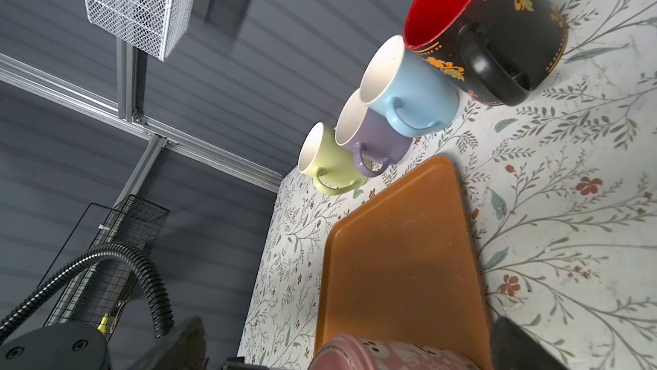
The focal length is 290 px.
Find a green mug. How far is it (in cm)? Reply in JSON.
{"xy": [324, 160], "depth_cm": 42.9}
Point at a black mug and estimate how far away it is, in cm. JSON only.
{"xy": [486, 29], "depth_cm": 23.2}
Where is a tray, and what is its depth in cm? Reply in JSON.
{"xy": [401, 283], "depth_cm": 32.2}
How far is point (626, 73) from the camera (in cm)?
21.3
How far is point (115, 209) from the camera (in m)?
0.698
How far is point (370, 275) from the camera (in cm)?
37.2
